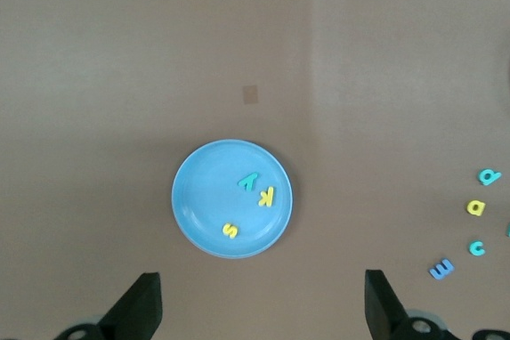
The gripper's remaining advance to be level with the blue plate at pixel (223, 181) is 414 millimetres.
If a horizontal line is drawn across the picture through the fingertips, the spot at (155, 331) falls below it.
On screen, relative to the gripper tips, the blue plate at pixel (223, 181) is higher.
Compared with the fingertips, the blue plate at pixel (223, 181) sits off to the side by 96 millimetres to the left.
